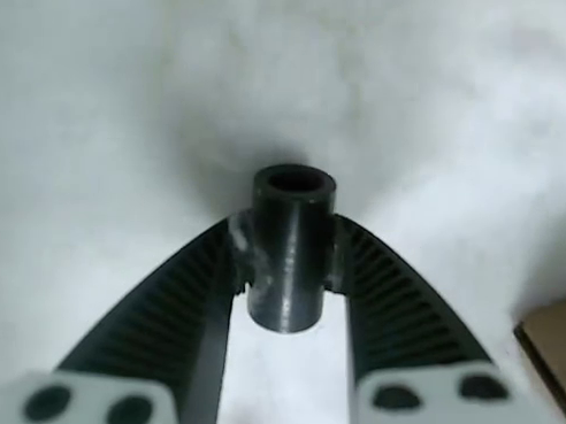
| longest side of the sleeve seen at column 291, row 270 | 4.1 centimetres. |
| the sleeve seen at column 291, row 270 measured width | 2.3 centimetres. |
